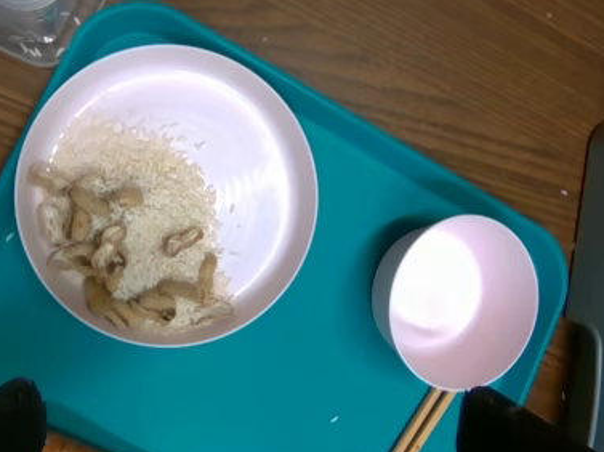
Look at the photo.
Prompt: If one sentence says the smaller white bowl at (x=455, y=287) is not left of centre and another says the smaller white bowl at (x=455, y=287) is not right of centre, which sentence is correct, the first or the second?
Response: The first.

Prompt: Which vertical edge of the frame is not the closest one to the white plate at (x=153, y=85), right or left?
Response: Right.

